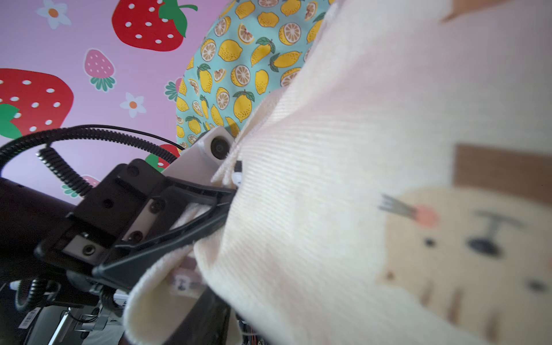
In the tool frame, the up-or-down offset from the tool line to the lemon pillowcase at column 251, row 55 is 102 mm up.
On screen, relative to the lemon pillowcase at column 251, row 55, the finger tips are lower.
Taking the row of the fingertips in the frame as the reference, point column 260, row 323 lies below it.
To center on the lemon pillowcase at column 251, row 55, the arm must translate left.
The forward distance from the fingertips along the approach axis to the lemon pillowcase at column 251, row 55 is 264 mm.
